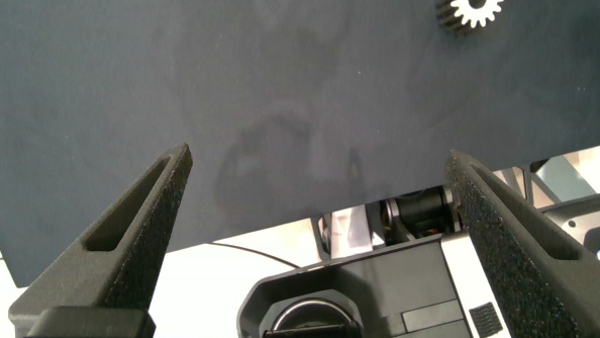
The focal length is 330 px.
depth from camera for the spot at (60,244)
[mm]
Answer: 288 mm
So is the spot at (234,182) further from the camera than 100 mm, would you say?
Answer: Yes
the depth at the spot at (489,168)? [mm]
Answer: 310 mm
How long would a straight line from the spot at (60,244) to the spot at (489,168) be? [mm]
Answer: 401 mm
How much distance separates the camera from the spot at (424,33)? [mm]
Answer: 283 mm
